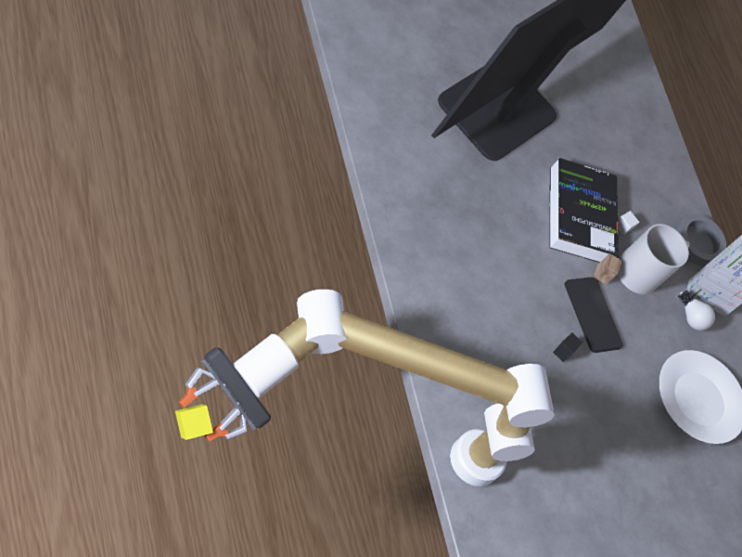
(1) For this photo, is the book at (583, 211) or the spot at pixel (421, 482) closer to the camera?
Solution: The closer one is the book at (583, 211).
(2) For this photo, is the spot at pixel (708, 325) or the spot at pixel (502, 417) closer to the camera?
Solution: The closer one is the spot at pixel (502, 417).
(3) camera to the block at (568, 347) distance pls
Solution: Maybe 2.7 m.
(4) distance from camera to the monitor at (523, 71)?
Solution: 2.8 m, roughly.
(5) Range to the spot at pixel (22, 365)?
Solution: Close to 3.1 m.
(6) If I'm looking through this camera, how far away is the spot at pixel (572, 244)?
Solution: Its depth is about 2.9 m.
(7) camera to the spot at pixel (598, 325) distance pls
Solution: Its depth is about 2.8 m.
